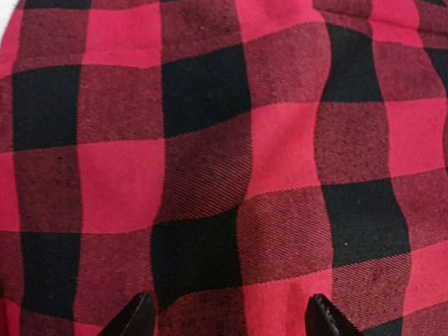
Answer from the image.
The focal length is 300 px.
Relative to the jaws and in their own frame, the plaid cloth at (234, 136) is 1 mm to the right, 47 mm up and 42 mm forward.
